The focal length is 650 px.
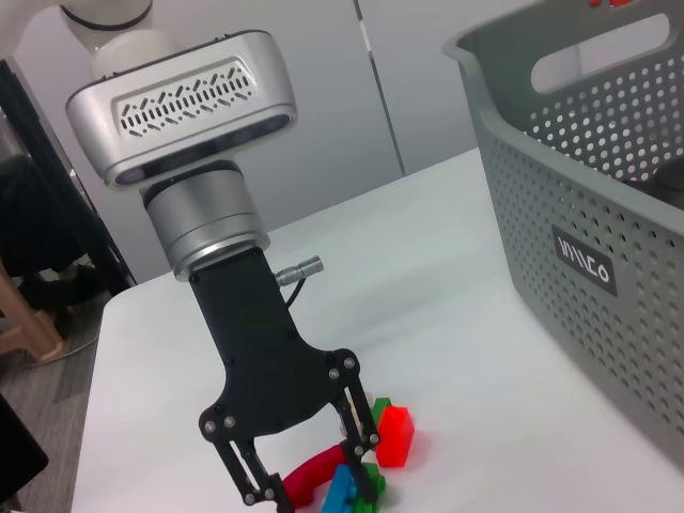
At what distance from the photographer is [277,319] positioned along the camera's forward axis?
0.334 metres

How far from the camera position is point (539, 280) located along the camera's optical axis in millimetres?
414

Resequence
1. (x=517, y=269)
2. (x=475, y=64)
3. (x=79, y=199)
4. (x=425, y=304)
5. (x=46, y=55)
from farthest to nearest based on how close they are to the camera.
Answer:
(x=79, y=199)
(x=46, y=55)
(x=425, y=304)
(x=517, y=269)
(x=475, y=64)

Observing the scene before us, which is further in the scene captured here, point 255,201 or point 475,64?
point 255,201

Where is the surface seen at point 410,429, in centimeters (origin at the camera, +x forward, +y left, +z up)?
(40.6, -3.9, -10.6)

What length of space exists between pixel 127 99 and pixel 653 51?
0.383 meters

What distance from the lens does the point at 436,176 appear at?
737 millimetres

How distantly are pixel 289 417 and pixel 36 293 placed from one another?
2113mm

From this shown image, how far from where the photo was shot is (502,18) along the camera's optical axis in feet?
1.456

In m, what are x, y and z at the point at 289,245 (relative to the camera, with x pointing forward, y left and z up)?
(0.703, 0.065, 0.016)

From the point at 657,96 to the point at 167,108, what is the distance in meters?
0.377

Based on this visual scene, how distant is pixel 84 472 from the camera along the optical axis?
1.571ft

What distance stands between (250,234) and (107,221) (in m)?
0.626

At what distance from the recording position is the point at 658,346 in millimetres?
293

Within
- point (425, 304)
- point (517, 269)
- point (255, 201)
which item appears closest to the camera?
point (517, 269)

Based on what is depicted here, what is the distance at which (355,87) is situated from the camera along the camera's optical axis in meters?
0.824

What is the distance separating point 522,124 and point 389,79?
377 mm

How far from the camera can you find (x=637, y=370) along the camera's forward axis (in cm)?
32.2

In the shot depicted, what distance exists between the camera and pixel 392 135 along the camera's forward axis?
859mm

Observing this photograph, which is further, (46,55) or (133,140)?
(46,55)

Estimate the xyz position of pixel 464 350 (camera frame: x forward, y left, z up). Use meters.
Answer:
(0.464, -0.083, -0.064)

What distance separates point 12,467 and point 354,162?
21.00 inches

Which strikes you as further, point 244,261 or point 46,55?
point 46,55
